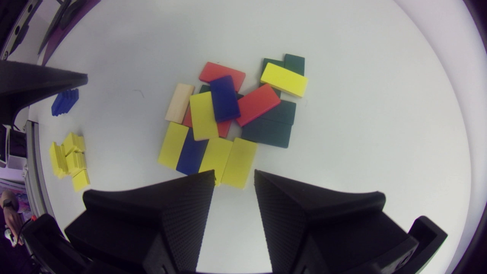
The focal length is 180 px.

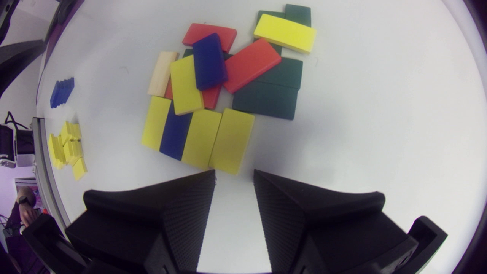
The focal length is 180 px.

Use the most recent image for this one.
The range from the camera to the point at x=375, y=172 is 97mm.
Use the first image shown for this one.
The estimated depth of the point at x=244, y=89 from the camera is 165mm.
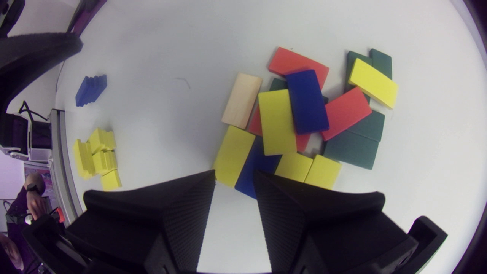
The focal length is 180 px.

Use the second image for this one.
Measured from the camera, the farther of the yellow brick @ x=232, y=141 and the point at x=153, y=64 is the point at x=153, y=64.
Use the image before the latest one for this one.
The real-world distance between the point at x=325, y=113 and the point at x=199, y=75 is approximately 90mm.
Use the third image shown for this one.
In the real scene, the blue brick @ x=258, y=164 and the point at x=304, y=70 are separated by 71mm, point to point.
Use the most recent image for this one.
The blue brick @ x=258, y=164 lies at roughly 118mm from the camera.
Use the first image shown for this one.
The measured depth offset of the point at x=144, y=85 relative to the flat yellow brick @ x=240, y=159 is 28mm.
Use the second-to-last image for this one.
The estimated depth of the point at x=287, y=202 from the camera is 68mm.
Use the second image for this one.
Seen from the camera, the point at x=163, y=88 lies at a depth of 130mm.
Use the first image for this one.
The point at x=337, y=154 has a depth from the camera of 146mm.
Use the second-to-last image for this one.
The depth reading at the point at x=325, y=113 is 108mm.
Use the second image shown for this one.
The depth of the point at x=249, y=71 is 109mm.
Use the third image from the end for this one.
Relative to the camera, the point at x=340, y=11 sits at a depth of 180mm.
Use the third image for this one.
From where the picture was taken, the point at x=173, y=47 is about 156mm away.
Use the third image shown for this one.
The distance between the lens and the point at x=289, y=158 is 112mm.
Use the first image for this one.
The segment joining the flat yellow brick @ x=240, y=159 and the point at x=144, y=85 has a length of 134mm.
